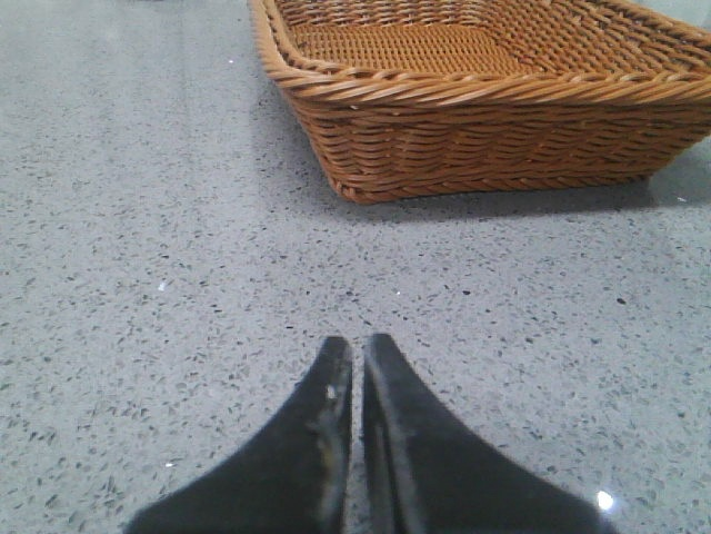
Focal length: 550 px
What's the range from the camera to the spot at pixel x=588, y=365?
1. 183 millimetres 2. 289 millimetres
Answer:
1
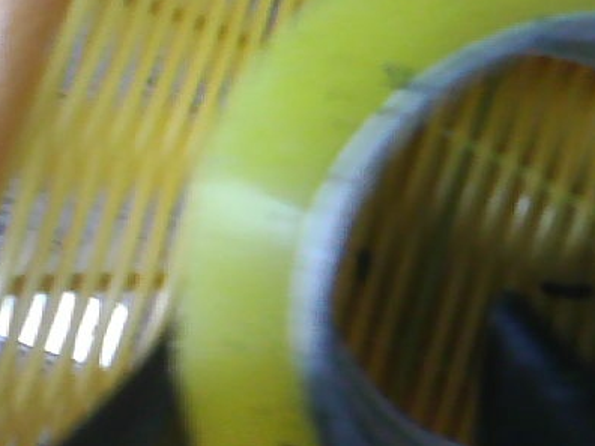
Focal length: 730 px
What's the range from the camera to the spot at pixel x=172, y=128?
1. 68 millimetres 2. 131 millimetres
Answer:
2
